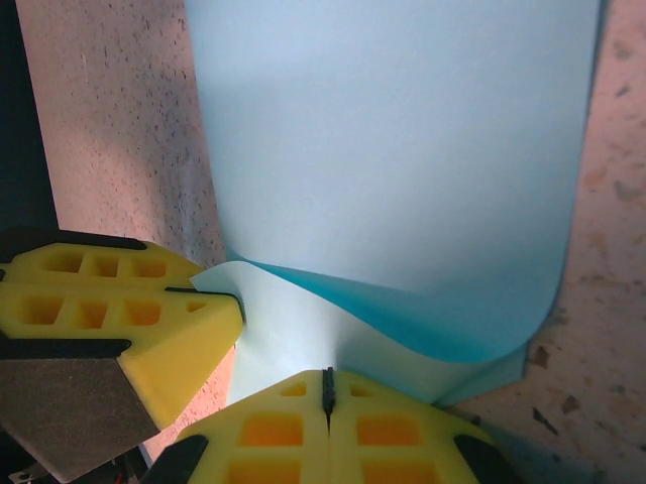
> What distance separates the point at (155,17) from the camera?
14.6 cm
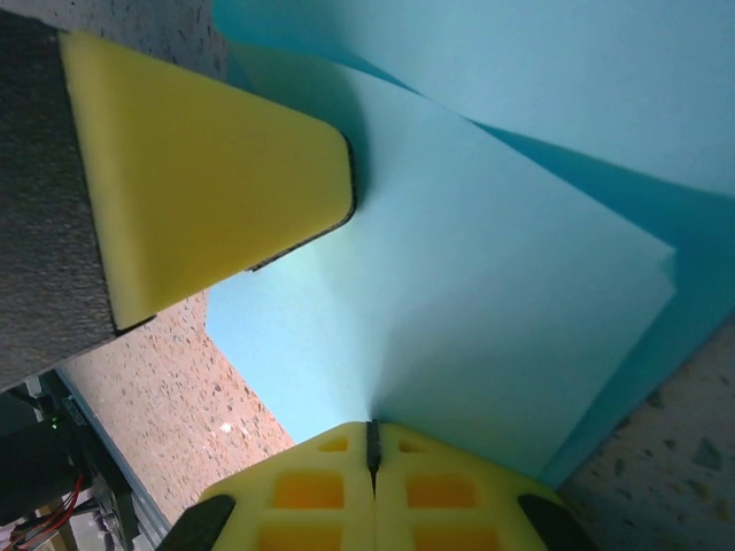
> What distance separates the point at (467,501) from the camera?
6.9 cm
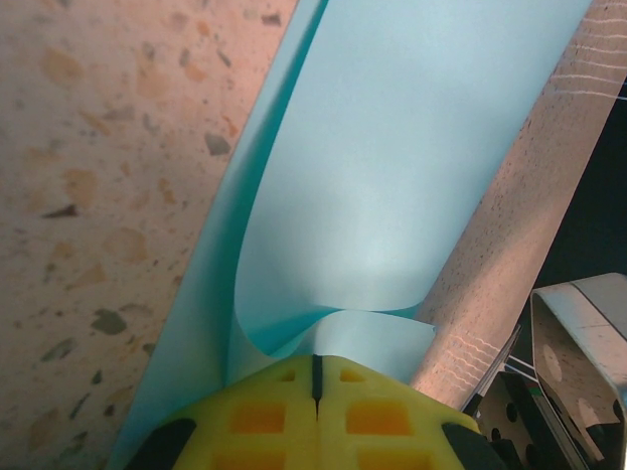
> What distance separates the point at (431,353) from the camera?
20.2 cm
